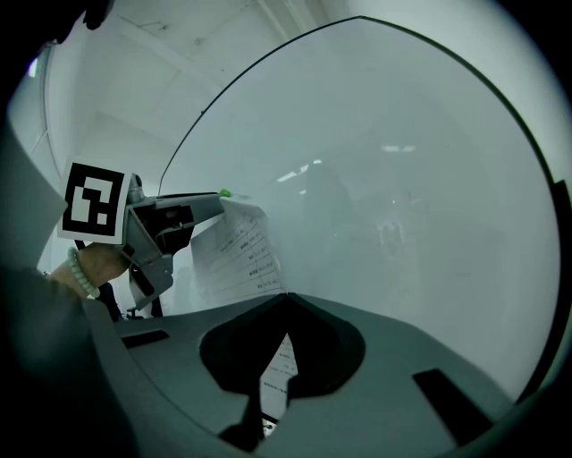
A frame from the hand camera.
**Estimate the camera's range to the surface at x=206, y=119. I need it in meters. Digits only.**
0.347

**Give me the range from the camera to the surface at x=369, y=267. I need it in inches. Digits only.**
3.7

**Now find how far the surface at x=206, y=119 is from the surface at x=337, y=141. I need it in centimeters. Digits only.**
48.9

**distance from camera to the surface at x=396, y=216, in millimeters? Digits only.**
87

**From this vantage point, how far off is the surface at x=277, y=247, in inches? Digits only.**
5.6

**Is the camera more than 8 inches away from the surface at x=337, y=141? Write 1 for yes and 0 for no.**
0

